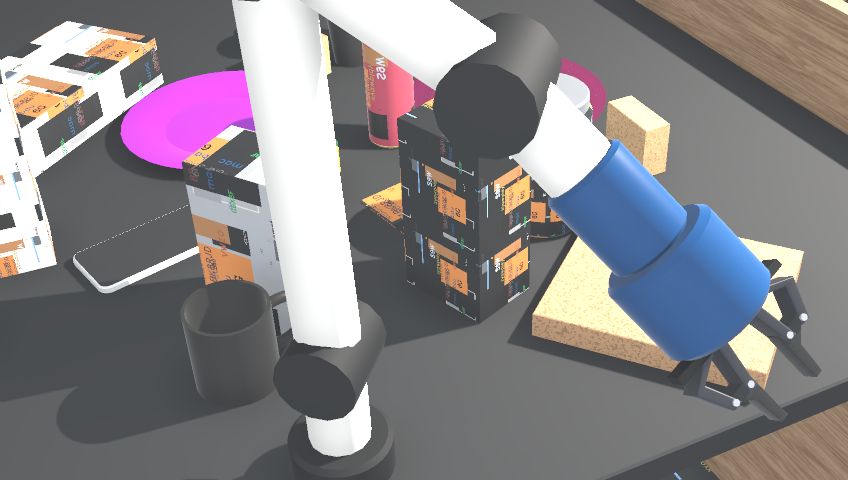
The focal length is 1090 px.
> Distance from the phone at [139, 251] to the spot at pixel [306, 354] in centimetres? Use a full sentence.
From the spot at pixel [306, 354] to the phone at [139, 251] it is 39.4 cm.
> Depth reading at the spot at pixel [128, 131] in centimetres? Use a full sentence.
The scene depth at the spot at pixel [128, 131] is 125.4 cm.
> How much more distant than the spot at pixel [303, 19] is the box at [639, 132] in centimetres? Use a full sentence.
Subtracting the depth of the spot at pixel [303, 19] from that of the box at [639, 132] gives 51.9 cm.
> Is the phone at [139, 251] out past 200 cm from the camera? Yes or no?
no
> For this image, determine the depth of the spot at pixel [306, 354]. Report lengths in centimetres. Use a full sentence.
The spot at pixel [306, 354] sits 73.9 cm from the camera.
